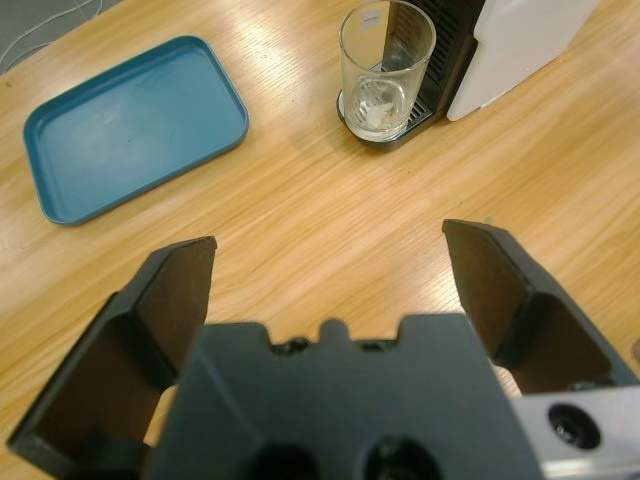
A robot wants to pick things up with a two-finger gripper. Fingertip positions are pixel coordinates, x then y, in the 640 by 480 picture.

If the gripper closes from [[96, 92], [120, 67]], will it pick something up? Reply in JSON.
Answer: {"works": false, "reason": "slips"}

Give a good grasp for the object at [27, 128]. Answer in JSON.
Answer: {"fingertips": [[103, 68], [114, 91]]}

